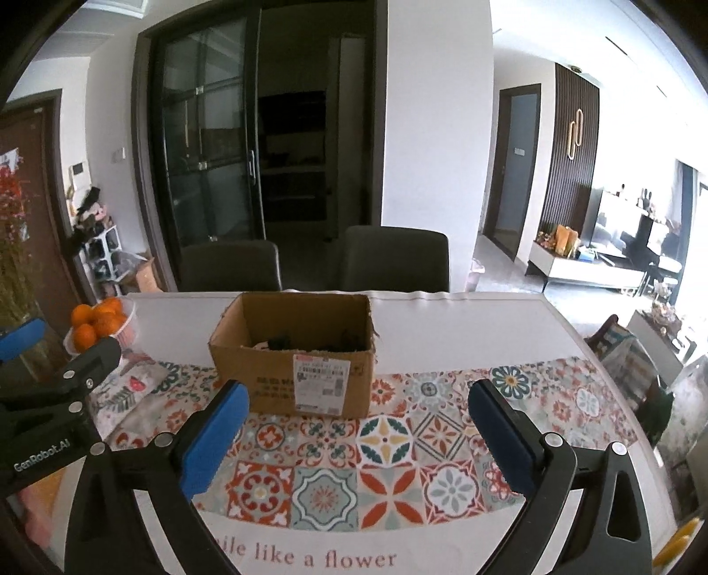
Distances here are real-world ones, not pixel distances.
**Distance from the point at (552, 211) to the point at (429, 320)?**
2518 millimeters or so.

**I'd like to know how much farther the point at (499, 281) is than the patterned tablecloth at (385, 450) from where the camera is.**
About 2035 millimeters further away.

**Which one is closer up, the open cardboard box at (294, 367) or the point at (440, 315)?**
It's the open cardboard box at (294, 367).

**i need the depth for the point at (552, 211)**
Looks like 2129 millimeters.

**What's the range from the camera to the point at (163, 225)?**
Around 1499 millimeters.

**Give me the depth of the point at (429, 320).**
I'd say 658 millimeters.

**quick check: the point at (172, 306) or the point at (344, 435) closer to cam?**
It looks like the point at (344, 435) is nearer.

